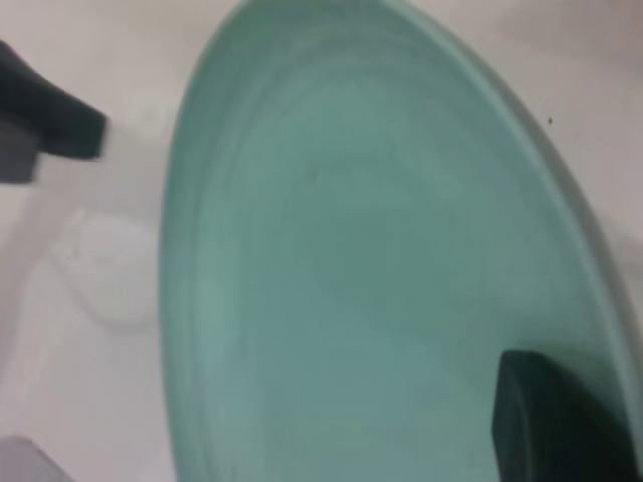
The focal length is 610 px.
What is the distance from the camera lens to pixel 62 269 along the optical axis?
48.3 cm

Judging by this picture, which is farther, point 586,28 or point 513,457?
point 586,28

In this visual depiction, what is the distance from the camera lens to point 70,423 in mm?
431

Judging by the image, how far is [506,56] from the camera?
31.8 cm

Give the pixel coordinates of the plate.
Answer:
(382,282)

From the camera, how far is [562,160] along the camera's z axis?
0.948 ft

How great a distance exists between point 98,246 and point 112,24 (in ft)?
0.66

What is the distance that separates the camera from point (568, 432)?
94 mm

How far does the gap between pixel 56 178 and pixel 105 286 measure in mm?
131

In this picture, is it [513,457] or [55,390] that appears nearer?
[513,457]

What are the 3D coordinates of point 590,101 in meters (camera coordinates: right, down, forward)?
(0.128, -0.068, 0.289)

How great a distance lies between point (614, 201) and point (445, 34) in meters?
0.14

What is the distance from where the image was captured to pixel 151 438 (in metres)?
0.39

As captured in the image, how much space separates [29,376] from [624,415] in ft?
1.50

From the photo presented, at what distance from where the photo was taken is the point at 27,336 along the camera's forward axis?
19.11 inches

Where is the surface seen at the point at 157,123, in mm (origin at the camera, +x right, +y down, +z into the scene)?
(-119, -93, 462)

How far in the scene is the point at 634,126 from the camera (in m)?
0.28

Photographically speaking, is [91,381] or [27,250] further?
[27,250]
